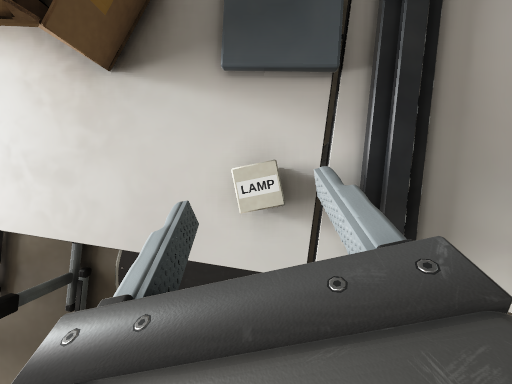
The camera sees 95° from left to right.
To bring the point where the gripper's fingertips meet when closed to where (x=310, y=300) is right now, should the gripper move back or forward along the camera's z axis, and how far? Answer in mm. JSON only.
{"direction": "back", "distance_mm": 98}

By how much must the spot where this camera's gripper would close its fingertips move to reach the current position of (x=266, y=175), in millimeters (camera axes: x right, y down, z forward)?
(9, -16, 18)

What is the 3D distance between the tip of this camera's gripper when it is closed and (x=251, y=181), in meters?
0.022

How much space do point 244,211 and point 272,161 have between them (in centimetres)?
4.2

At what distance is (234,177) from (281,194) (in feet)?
0.120

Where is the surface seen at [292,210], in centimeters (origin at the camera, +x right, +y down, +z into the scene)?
(3.6, 1.8, 22.9)

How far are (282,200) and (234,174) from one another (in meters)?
0.040

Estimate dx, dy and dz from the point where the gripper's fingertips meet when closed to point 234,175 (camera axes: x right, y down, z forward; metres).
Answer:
(-0.014, -0.016, 0.020)

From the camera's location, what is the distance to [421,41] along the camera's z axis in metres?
0.197

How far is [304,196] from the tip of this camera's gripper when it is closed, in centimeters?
8.9

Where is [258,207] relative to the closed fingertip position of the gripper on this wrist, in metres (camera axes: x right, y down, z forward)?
(0.004, 0.008, 0.019)

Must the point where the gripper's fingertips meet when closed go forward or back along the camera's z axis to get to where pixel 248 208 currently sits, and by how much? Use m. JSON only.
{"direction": "forward", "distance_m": 0.020}

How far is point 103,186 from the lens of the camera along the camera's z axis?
246mm

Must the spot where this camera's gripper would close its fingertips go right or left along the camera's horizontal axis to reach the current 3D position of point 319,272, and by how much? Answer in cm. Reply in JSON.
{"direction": "right", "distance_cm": 1.8}

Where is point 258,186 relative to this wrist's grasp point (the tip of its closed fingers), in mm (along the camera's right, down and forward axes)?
(4, -8, 18)

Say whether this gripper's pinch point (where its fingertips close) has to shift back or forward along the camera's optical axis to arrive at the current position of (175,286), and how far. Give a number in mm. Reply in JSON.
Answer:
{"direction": "back", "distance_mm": 43}

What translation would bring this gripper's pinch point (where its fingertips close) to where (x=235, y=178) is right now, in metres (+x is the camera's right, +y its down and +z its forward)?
(-0.013, -0.014, 0.020)

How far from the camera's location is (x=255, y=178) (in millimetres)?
171

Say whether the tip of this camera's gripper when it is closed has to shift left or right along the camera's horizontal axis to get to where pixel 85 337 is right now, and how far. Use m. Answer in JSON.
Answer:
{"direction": "left", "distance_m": 0.043}

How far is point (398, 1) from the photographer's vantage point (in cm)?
20.5
